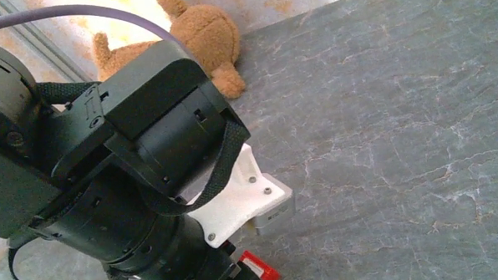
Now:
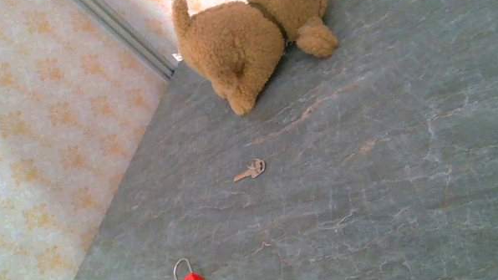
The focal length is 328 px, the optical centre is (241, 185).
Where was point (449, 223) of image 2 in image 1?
[311, 248]
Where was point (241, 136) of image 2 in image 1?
hidden
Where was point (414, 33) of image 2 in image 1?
[303, 87]
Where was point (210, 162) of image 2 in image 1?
hidden
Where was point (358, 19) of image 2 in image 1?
[263, 68]
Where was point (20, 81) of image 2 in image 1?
out of view
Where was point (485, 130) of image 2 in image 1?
[343, 173]
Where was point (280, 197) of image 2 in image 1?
hidden
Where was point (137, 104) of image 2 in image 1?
hidden
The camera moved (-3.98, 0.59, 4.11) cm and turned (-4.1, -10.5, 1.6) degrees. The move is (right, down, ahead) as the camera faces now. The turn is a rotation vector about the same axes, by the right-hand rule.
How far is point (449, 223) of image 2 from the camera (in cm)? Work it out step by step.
Match in image 1: (311, 248)
Lens distortion: small
With the camera's turn undone = (311, 248) rotated by (4.1, 10.5, -1.6) degrees = (378, 224)
Parallax in x = 378 - 449 = -71 px
Pixels from centre = 378 - 241 = 137 px
Depth = (focal length × move right - pixels from centre × move ahead) / parallax = (328 × (-3.98) - 137 × 4.11) / (-71) = (-1305.44 - 563.07) / (-71) = -1868.51 / (-71) = 26.3 cm
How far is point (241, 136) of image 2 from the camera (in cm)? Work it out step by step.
Match in image 1: hidden, so can't triangulate
Estimated depth ≈ 49.6 cm
